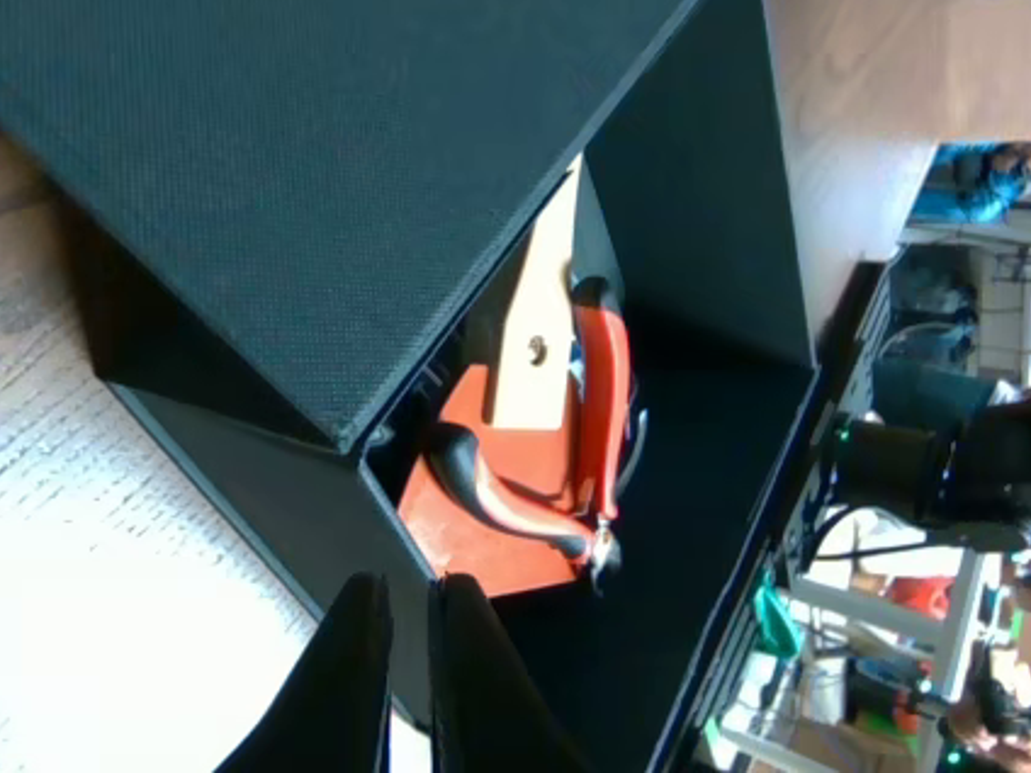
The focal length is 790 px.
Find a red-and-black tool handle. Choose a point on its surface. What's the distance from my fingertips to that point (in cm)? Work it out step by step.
Where the fingertips would meet: at (409, 616), depth ≈ 9.5 cm
Red-and-black tool handle: at (596, 312), depth ≈ 24.6 cm
Forward = object depth − fingertip depth = 24.6 − 9.5 = 15.1 cm
Right of the fingertips ≈ 5.7 cm
Down from the fingertips ≈ -4.1 cm
Distance = √(forward² + right² + down²) = √(15.1² + 5.7² + (-4.1)²) = 16.7 cm
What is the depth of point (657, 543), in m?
0.291
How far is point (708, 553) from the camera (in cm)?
28.2
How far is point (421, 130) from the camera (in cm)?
14.3
